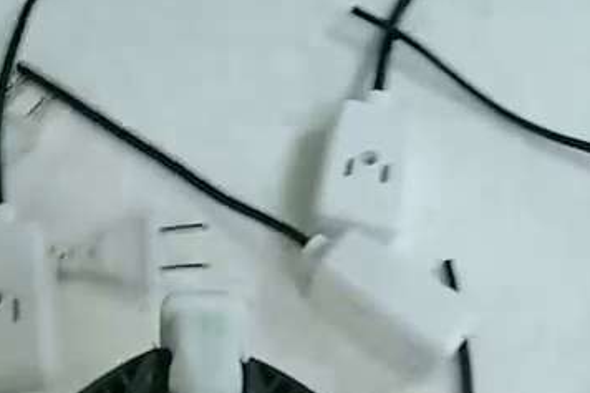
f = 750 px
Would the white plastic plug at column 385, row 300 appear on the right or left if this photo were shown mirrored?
left
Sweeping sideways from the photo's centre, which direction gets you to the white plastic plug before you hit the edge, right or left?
right
